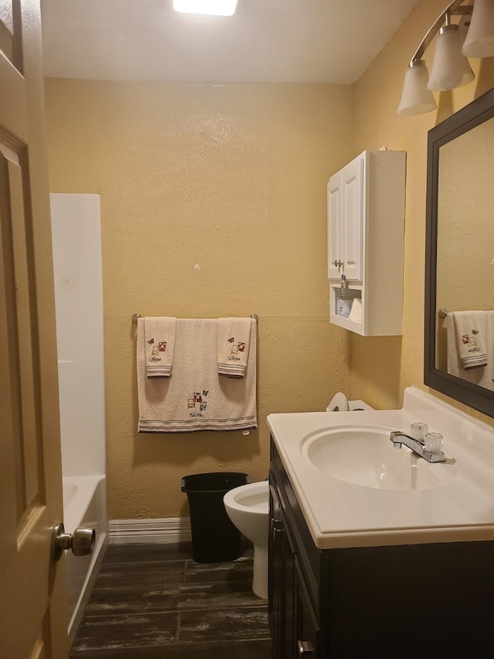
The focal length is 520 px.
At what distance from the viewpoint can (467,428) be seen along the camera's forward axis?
1.48 meters

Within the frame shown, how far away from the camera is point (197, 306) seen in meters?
2.71

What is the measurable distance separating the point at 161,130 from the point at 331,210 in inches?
37.6

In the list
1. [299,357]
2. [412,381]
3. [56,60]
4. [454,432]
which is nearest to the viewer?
[454,432]

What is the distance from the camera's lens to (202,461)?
2806 millimetres

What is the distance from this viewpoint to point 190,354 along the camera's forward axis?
2.67m

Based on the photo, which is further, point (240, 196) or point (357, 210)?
point (240, 196)

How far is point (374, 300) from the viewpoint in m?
2.01

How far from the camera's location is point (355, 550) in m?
1.06

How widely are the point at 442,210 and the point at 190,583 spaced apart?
77.3 inches

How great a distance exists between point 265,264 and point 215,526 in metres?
1.36

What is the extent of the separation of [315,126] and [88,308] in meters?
1.50

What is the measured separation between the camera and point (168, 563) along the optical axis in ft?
8.49

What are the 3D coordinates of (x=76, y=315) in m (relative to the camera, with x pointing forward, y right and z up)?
(2.64, -0.87, 0.07)

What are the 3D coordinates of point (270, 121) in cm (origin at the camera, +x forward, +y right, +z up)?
(265, 12, 106)

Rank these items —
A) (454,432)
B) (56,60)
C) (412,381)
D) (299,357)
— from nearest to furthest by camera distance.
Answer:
(454,432) < (412,381) < (56,60) < (299,357)

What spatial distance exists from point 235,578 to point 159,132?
2220 mm

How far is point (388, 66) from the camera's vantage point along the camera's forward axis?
218 centimetres

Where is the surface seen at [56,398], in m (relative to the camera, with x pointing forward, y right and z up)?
(0.95, -0.35, -0.13)

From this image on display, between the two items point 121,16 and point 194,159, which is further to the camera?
point 194,159

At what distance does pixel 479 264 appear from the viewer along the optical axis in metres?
1.43

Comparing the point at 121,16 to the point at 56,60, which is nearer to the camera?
the point at 121,16

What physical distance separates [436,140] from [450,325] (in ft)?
1.96
